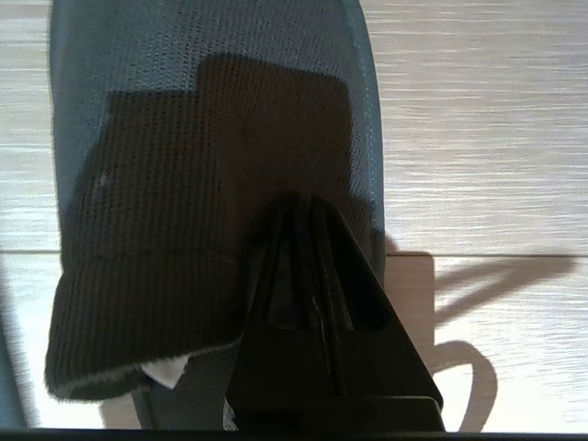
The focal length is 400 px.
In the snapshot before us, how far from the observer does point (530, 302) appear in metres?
0.156

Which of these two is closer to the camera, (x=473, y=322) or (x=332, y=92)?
(x=332, y=92)

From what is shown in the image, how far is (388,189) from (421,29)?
5.9 cm

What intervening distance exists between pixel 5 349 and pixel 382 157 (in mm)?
153

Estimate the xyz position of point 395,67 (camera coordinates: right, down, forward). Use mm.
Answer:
(37, -56, 146)

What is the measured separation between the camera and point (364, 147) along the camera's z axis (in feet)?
0.440

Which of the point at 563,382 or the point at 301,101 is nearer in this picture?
the point at 301,101

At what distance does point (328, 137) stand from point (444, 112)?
49 millimetres

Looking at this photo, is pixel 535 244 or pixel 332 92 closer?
pixel 332 92

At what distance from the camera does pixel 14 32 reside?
0.431 feet

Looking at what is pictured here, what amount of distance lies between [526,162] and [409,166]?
46mm

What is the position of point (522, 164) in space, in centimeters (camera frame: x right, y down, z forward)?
(8.7, -2.1, 15.4)

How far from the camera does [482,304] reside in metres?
0.153

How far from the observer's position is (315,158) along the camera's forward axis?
0.427 ft

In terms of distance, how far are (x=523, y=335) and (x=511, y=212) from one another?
1.89 inches

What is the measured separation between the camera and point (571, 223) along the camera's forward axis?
0.516 feet

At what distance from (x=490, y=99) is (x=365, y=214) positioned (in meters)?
0.067

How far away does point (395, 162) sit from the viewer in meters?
0.148

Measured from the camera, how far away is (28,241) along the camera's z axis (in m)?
0.141

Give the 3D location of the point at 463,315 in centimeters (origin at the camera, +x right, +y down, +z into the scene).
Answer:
(6.4, 3.6, 15.2)

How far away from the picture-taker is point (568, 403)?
16.0 centimetres
